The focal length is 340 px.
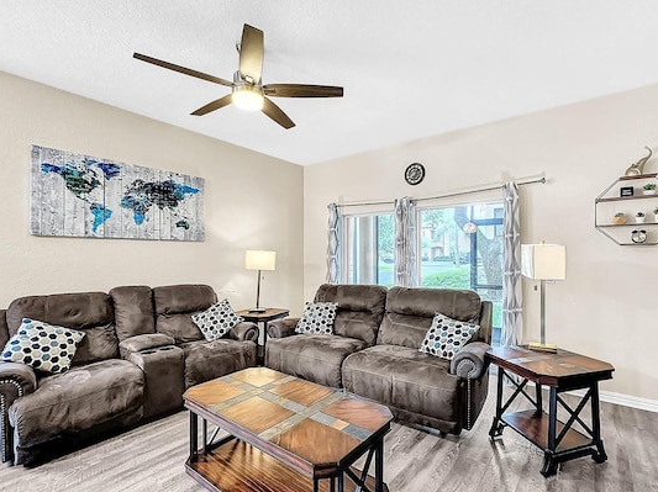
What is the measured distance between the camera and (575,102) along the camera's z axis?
3386 mm

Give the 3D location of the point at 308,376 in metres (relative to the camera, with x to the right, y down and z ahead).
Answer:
(-0.20, 1.30, 3.38)

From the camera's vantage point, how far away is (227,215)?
187 inches

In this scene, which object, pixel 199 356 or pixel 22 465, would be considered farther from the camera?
pixel 199 356

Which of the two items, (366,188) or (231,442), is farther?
(366,188)

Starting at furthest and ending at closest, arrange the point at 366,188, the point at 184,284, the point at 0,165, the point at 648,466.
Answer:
the point at 366,188 → the point at 184,284 → the point at 0,165 → the point at 648,466

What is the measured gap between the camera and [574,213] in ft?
11.1

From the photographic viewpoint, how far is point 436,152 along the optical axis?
4.41 meters

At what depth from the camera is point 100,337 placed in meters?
3.18

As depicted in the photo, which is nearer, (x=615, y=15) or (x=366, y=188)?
(x=615, y=15)

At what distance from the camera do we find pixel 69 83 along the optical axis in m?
3.27

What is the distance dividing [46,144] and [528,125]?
189 inches

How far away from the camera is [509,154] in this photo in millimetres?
3816

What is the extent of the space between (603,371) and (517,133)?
8.76ft

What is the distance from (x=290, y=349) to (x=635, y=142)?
12.7 feet

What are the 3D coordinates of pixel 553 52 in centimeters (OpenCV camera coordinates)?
(174, -149, 258)

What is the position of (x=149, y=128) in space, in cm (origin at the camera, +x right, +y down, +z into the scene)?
(-198, -130, 400)

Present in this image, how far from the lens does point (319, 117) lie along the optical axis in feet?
12.9

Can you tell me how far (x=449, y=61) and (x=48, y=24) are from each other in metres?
2.87

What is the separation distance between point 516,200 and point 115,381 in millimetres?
4065

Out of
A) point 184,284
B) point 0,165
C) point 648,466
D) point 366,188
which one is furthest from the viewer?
point 366,188

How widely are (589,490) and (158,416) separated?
125 inches

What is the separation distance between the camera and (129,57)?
9.35 feet
